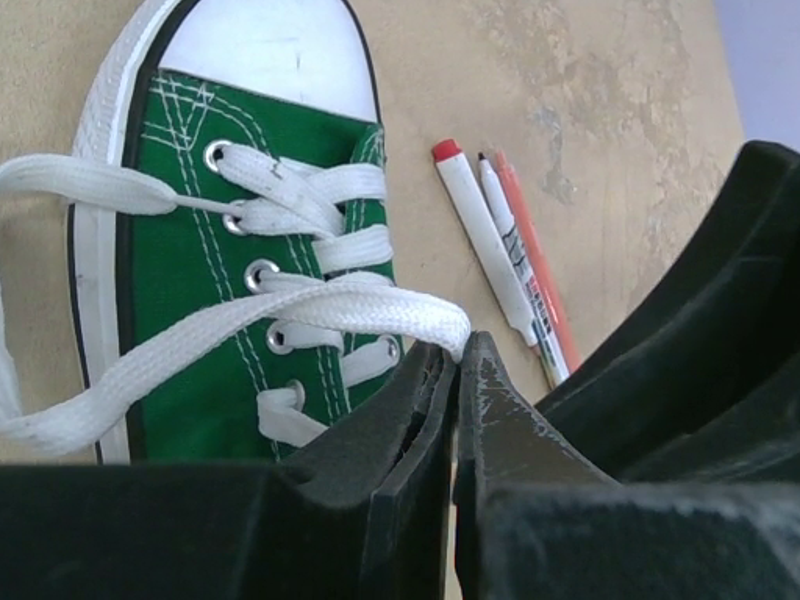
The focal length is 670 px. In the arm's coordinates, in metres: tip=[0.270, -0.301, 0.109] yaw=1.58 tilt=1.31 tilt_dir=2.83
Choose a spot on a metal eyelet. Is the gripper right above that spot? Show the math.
Metal eyelet: at (219, 142)
Spot straight below the gripper: (339, 365)
Error right in the picture ≈ -0.034 m
Error up in the picture ≈ 0.054 m
Picture right, in the arm's axes = (cos(yaw), sin(yaw)) = (cos(1.58), sin(1.58)) = (-0.009, 1.000)
Picture up, in the arm's axes = (-sin(yaw), cos(yaw)) = (-1.000, -0.009)
Move = error right * picture right + error up * picture up = -0.034 * (-0.009, 1.000) + 0.054 * (-1.000, -0.009) = (-0.054, -0.034) m
Goal = tip + move = (0.270, -0.301) + (-0.054, -0.034) = (0.216, -0.335) m
Distance to move = sqrt((-0.054)^2 + (-0.034)^2) = 0.064 m
Lined up (within 0.02 m)? 0.064 >= 0.02, so no
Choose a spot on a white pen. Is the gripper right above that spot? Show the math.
White pen: at (449, 161)
Spot straight below the gripper: (339, 365)
Error right in the picture ≈ 0.084 m
Error up in the picture ≈ 0.101 m
Picture right, in the arm's axes = (cos(yaw), sin(yaw)) = (cos(1.58), sin(1.58)) = (-0.009, 1.000)
Picture up, in the arm's axes = (-sin(yaw), cos(yaw)) = (-1.000, -0.009)
Move = error right * picture right + error up * picture up = 0.084 * (-0.009, 1.000) + 0.101 * (-1.000, -0.009) = (-0.102, 0.083) m
Goal = tip + move = (0.270, -0.301) + (-0.102, 0.083) = (0.168, -0.218) m
Distance to move = sqrt((-0.102)^2 + 0.083^2) = 0.132 m
Lined up (within 0.02 m)? 0.132 >= 0.02, so no
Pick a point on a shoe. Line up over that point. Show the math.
Shoe: at (196, 197)
Spot straight below the gripper: (339, 365)
Error right in the picture ≈ -0.036 m
Error up in the picture ≈ 0.039 m
Picture right, in the arm's axes = (cos(yaw), sin(yaw)) = (cos(1.58), sin(1.58)) = (-0.009, 1.000)
Picture up, in the arm's axes = (-sin(yaw), cos(yaw)) = (-1.000, -0.009)
Move = error right * picture right + error up * picture up = -0.036 * (-0.009, 1.000) + 0.039 * (-1.000, -0.009) = (-0.039, -0.036) m
Goal = tip + move = (0.270, -0.301) + (-0.039, -0.036) = (0.231, -0.337) m
Distance to move = sqrt((-0.039)^2 + (-0.036)^2) = 0.053 m
Lined up already (within 0.02 m)? 0.053 >= 0.02, so no
